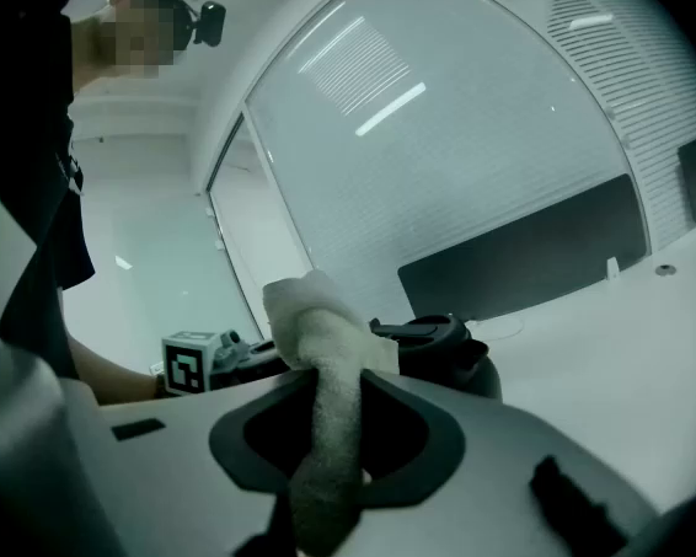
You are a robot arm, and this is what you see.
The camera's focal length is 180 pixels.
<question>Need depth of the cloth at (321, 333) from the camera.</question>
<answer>roughly 4.1 in</answer>
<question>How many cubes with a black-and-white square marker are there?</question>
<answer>One</answer>
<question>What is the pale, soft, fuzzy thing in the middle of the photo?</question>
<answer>A cloth</answer>
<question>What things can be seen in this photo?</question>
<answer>A pale cloth in a gripper, a black rounded object, a cube with a black-and-white marker, a person, a white table and glass panels.</answer>
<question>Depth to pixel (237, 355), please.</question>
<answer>roughly 7.7 in</answer>
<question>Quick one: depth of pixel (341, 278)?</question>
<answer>roughly 31.2 in</answer>
